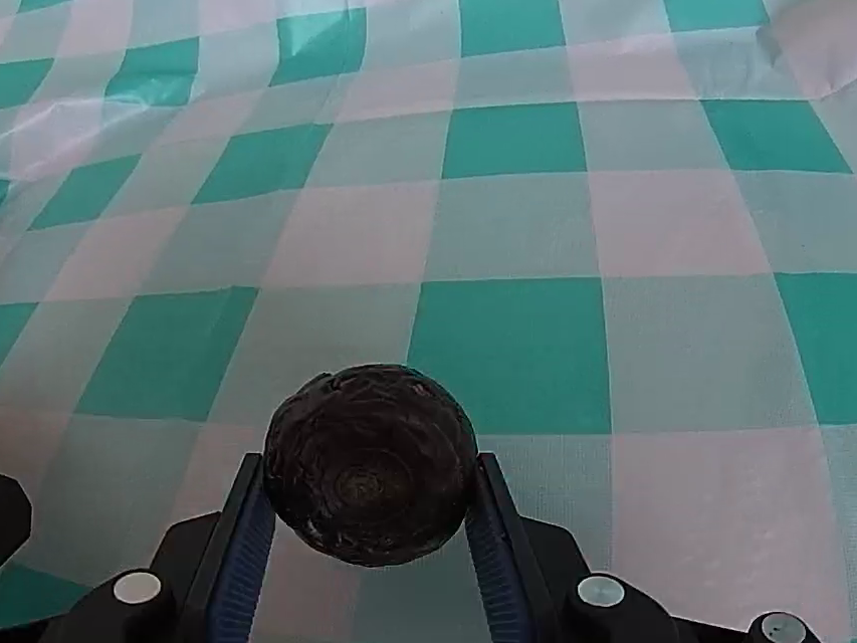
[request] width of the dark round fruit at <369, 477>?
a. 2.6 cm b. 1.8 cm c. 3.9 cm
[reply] c
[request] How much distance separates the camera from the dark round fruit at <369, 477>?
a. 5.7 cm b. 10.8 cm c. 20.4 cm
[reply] b
